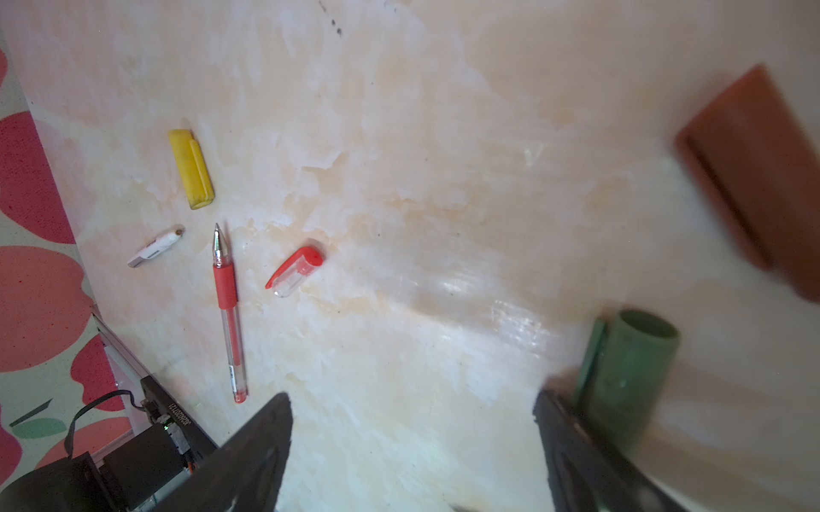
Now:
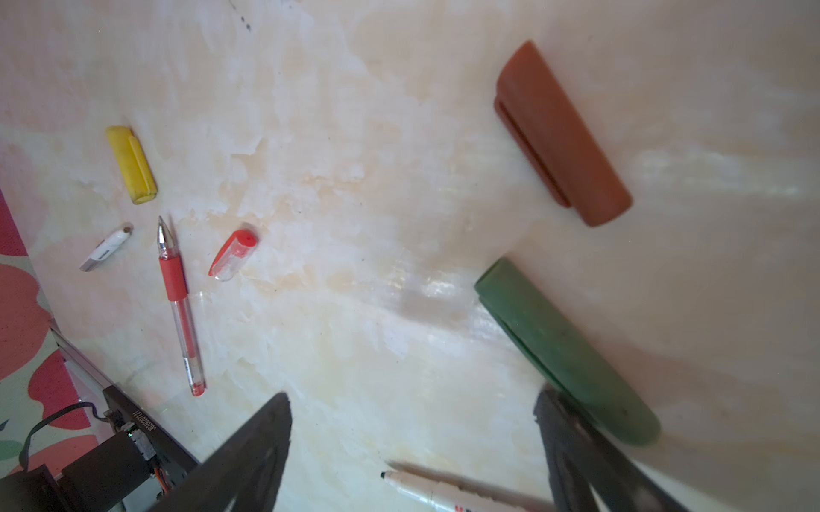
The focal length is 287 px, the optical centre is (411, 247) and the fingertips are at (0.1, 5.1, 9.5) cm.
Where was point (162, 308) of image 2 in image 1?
[208, 312]
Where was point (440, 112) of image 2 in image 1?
[583, 140]
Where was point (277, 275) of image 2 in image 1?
[342, 297]
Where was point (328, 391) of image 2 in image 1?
[389, 421]
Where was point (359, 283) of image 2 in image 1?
[443, 319]
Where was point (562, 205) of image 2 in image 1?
[758, 266]
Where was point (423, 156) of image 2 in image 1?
[551, 189]
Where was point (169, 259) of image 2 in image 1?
[223, 267]
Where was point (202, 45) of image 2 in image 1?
[281, 48]
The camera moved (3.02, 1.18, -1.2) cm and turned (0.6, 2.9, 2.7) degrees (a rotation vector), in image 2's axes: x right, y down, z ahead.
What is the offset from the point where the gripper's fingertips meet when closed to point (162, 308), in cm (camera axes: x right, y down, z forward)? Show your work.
Same point in image 1: (208, 312)
Lens distortion: small
Corrected for the turn = (208, 312) rotated by (-0.6, -2.9, -2.7) degrees = (188, 328)
Shift in x = 188 − 162 = 26 px
Pixels from centre = 188 − 411 = -223 px
Depth = (focal length × move right − pixels from centre × move ahead) / shift = (287 × 3.02 − (-223) × (-1.2)) / 26 = (866.74 − 267.6) / 26 = 599.14 / 26 = 23.0 cm
Right of the camera ≈ -20.1 cm
Down from the camera ≈ 4.6 cm
From the fingertips = (right, down, depth) − fingertips = (-20.1, 4.6, 23.0) − (0.1, 5.1, 9.5) = (-20.2, -0.5, 13.5) cm
Between the fingers? no
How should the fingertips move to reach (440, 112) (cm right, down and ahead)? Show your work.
Same point in image 1: (583, 140)
Lens distortion: small
Corrected for the turn = (583, 140) rotated by (-0.6, -2.9, -2.7) degrees = (558, 139)
Shift in x = 558 − 440 = 118 px
Pixels from centre = 558 − 411 = 147 px
Depth = (focal length × move right − pixels from centre × move ahead) / shift = (287 × 3.02 − 147 × (-1.2)) / 118 = (866.74 − (-176.4)) / 118 = 1043.14 / 118 = 8.8 cm
Right of the camera ≈ 0.9 cm
Down from the camera ≈ -3.9 cm
From the fingertips = (right, down, depth) − fingertips = (0.9, -3.9, 8.8) − (0.1, 5.1, 9.5) = (0.8, -9.0, -0.7) cm
Between the fingers? no
